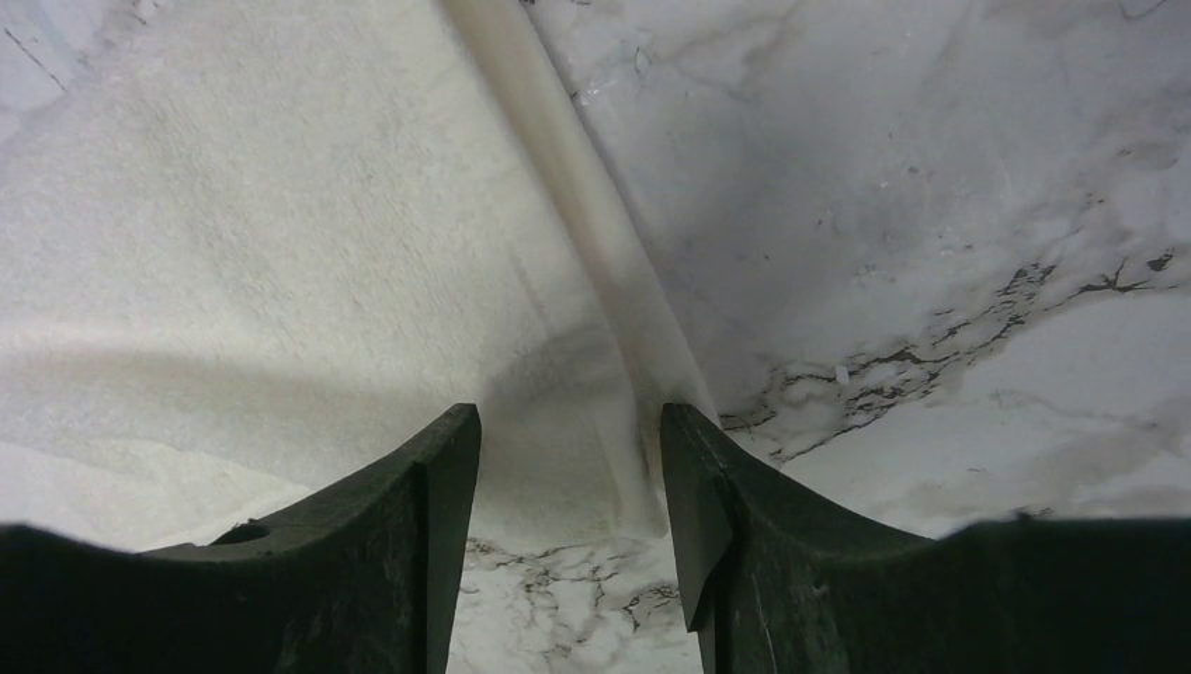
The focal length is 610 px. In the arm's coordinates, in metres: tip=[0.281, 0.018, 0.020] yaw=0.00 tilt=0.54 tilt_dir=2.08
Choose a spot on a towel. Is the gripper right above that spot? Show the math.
Towel: at (320, 246)
Going straight down, the gripper lands at: (585, 394)
Gap right in the image ≈ -0.073 m
Gap up in the image ≈ 0.036 m
Image right, in the arm's axes = (cos(yaw), sin(yaw)) = (cos(0.00), sin(0.00)) = (1.000, 0.000)
Image up, in the arm's axes = (-sin(yaw), cos(yaw)) = (0.000, 1.000)
Move = gap right * image right + gap up * image up = -0.073 * (1.000, 0.000) + 0.036 * (0.000, 1.000) = (-0.073, 0.036) m
Goal = tip + move = (0.281, 0.018) + (-0.073, 0.036) = (0.208, 0.054) m
Length of the move = sqrt((-0.073)^2 + 0.036^2) = 0.081 m
Lined up (within 0.02 m)? 0.081 >= 0.02, so no
